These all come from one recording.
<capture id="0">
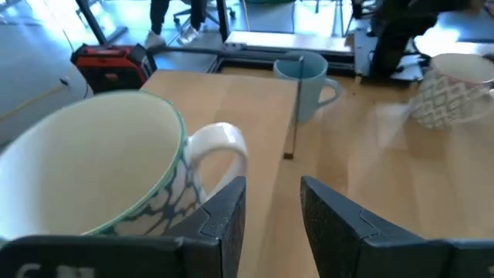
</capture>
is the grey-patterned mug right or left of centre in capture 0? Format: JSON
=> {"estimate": "right"}
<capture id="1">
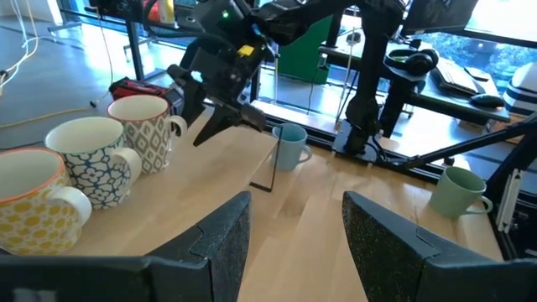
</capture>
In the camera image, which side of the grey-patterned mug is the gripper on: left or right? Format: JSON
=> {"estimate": "right"}
